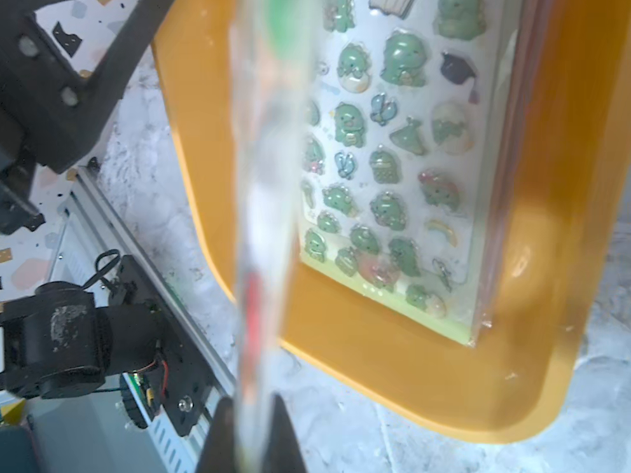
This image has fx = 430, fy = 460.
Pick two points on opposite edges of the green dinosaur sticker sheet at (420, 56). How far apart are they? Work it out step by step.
True size ≈ 7.1 cm
Edge pixels: (322, 42), (510, 70)
Size in pixels = √((510 − 322)² + (70 − 42)²) = 190 px
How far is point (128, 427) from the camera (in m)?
0.490
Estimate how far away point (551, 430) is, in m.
0.218
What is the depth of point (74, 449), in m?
0.580
